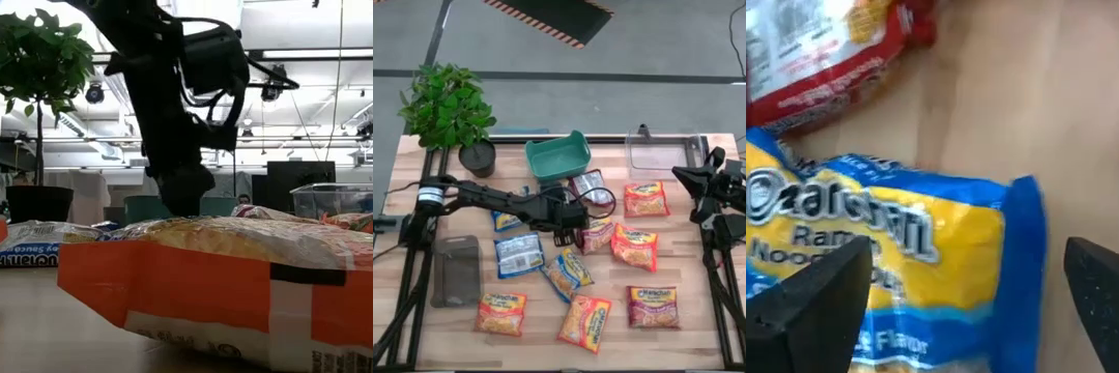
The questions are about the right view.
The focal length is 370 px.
In which lateral direction, left or right, does the blue-and-yellow noodle packet at <909, 226> sit relative to the gripper? Reply in plain English.
Answer: Horizontally, the blue-and-yellow noodle packet at <909, 226> is offset from the gripper to the left.
In the picture from the camera on the wrist, what's the up/down difference between the blue-and-yellow noodle packet at <909, 226> and the gripper's direction line? Reply in plain English.
Answer: On the wrist cam picture, the blue-and-yellow noodle packet at <909, 226> is away from where the fingers aim, vertically, by 0.6 cm up.
